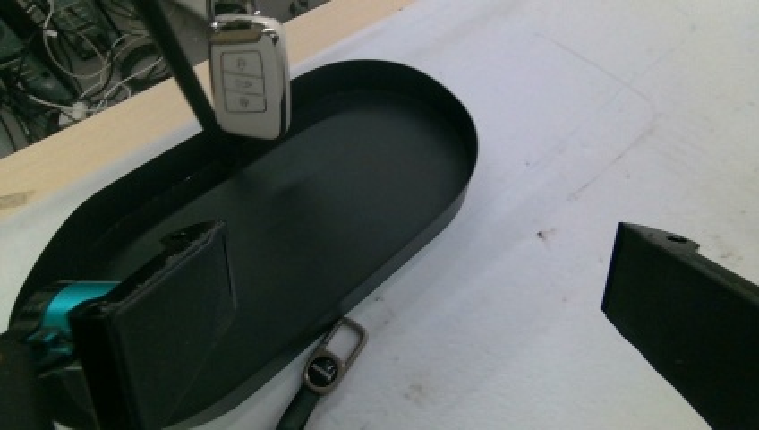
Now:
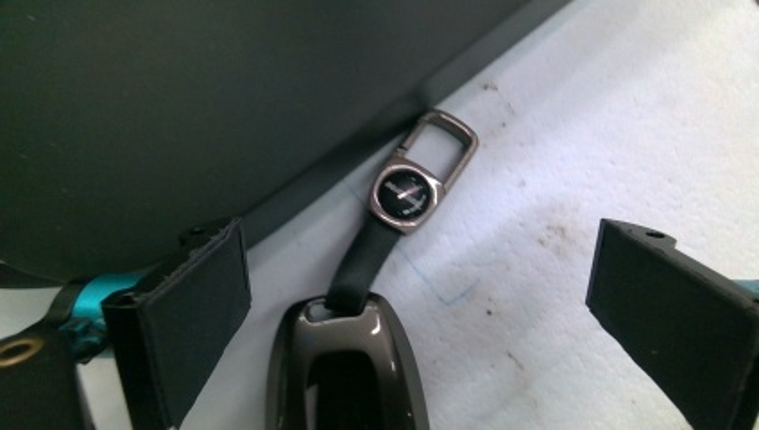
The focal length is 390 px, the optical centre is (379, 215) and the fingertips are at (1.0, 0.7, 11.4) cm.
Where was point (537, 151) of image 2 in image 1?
[406, 338]
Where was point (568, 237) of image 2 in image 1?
[423, 392]
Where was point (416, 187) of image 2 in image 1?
[329, 366]
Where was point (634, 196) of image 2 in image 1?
[465, 363]
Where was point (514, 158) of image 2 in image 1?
[392, 343]
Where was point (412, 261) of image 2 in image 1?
[328, 411]
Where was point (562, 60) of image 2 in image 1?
[423, 279]
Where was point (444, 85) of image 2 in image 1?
[352, 300]
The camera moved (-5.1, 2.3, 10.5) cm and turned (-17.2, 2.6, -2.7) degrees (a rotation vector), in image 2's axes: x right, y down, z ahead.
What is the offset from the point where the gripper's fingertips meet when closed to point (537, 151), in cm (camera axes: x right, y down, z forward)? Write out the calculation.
In image 1: (406, 338)
Lens distortion: small
Without the rotation = (406, 338) rotated by (17.2, -2.6, 2.7) degrees = (384, 218)
Disparity in x = 384 - 537 = -153 px
Pixels from centre = 384 - 379 = 5 px
Depth = (focal length × move right - pixels from centre × move ahead) / disparity = (390 × (-5.1) - 5 × 10.5) / (-153) = (-1989 - 52.5) / (-153) = -2041.5 / (-153) = 13.3 cm
Right of the camera = (x - centre x) × depth / focal length = (537 - 379) × 13.3 / 390 = 5.4 cm
Down from the camera = (y - centre y) × depth / focal length = (151 - 215) × 13.3 / 390 = -2.2 cm
From the fingertips = (right, down, depth) - fingertips = (5.4, -2.2, 13.3) - (1.0, 0.7, 11.4) = (4.4, -2.9, 1.9) cm
If I closed now, would that point be between the fingertips? no
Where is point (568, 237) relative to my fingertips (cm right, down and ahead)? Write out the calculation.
In image 1: (423, 392)
Lens distortion: small
Without the rotation = (423, 392) rotated by (17.2, -2.6, 2.7) degrees = (397, 265)
Disparity in x = 397 - 568 = -171 px
Pixels from centre = 397 - 379 = 18 px
Depth = (focal length × move right - pixels from centre × move ahead) / disparity = (390 × (-5.1) - 18 × 10.5) / (-171) = (-1989 - 189) / (-171) = -2178 / (-171) = 12.7 cm
Right of the camera = (x - centre x) × depth / focal length = (568 - 379) × 12.7 / 390 = 6.2 cm
Down from the camera = (y - centre y) × depth / focal length = (237 - 215) × 12.7 / 390 = 0.7 cm
From the fingertips = (right, down, depth) - fingertips = (6.2, 0.7, 12.7) - (1.0, 0.7, 11.4) = (5.2, 0.0, 1.3) cm
If I closed now, would that point be between the fingertips? no
